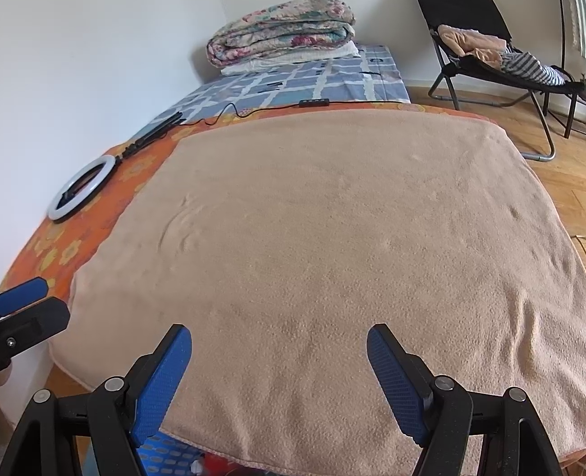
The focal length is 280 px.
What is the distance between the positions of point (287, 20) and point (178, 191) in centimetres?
108.2

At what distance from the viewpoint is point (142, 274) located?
30.0 centimetres

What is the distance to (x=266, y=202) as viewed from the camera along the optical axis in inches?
13.46

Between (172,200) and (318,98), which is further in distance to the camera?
(318,98)

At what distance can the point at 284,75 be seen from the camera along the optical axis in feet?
3.234

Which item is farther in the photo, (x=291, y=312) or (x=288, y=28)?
(x=288, y=28)

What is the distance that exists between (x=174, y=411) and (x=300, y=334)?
12.9 cm

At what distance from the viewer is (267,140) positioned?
1.518 ft

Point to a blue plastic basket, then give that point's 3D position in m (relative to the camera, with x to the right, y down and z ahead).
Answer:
(168,464), at (-0.172, 0.317, 0.263)

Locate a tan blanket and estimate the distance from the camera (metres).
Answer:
[348, 243], 0.272 metres

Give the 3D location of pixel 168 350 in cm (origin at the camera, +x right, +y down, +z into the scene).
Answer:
(-4.5, 4.0, 8.7)

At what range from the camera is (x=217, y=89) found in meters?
1.053

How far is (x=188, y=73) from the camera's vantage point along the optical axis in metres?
1.190

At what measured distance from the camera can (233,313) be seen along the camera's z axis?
0.791 ft

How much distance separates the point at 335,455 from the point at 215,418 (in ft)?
0.319

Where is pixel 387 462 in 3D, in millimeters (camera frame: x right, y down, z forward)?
(67, 151, 135)

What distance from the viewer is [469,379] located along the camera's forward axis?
0.160m

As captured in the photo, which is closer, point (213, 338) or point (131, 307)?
point (213, 338)

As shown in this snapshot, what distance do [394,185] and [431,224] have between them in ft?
0.252
